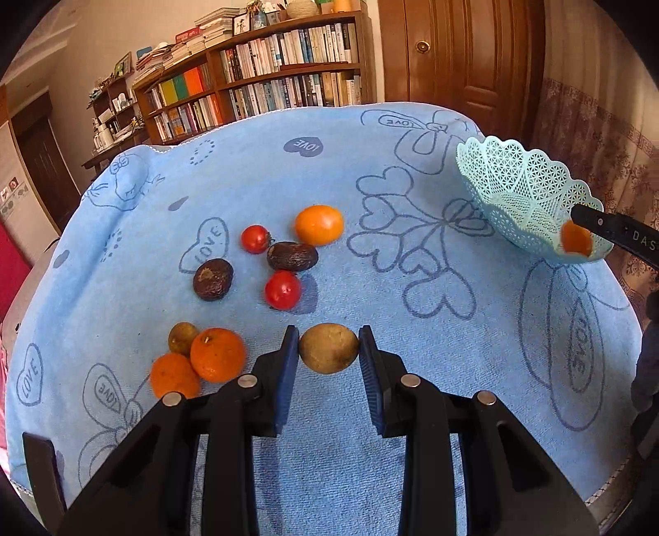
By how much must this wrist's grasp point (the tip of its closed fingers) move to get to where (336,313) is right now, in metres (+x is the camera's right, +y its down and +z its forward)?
(0.008, -0.003, 0.056)

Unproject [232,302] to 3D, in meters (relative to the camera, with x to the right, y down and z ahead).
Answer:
(-0.078, 0.027, 0.200)

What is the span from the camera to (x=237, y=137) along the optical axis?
41.1cm

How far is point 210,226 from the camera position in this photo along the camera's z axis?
0.264m

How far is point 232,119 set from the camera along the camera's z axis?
122.7 cm

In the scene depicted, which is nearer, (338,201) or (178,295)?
(178,295)

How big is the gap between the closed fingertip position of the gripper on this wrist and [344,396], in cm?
4.9

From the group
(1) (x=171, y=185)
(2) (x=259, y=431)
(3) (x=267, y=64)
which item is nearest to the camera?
(2) (x=259, y=431)

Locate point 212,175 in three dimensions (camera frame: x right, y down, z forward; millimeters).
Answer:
(-176, -146, 344)

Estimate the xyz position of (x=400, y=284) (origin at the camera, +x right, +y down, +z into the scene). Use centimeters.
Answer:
(5.9, 1.1, 19.6)

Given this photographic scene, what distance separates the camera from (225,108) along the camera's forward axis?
113.3cm

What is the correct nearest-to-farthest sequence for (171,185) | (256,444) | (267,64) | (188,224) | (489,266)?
1. (256,444)
2. (489,266)
3. (188,224)
4. (171,185)
5. (267,64)

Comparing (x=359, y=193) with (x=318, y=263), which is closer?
(x=318, y=263)

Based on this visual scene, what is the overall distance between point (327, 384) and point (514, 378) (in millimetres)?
136

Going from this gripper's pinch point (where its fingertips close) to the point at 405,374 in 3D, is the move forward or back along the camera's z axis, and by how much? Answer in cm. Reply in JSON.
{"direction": "back", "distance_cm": 4.8}

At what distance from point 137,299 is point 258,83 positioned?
1307 millimetres

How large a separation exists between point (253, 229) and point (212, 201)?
0.117m

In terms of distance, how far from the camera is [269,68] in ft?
3.120

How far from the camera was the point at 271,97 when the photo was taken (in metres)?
1.083

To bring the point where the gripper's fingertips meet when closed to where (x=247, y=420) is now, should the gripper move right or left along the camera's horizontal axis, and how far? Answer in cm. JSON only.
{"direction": "left", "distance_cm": 2.3}

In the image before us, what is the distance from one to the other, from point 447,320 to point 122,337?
0.955ft

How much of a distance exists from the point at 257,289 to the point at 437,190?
0.227 m

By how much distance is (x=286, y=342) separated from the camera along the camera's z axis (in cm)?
10.3

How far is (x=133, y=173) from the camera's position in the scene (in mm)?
325

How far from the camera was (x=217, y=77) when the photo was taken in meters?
0.995

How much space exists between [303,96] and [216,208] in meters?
1.094
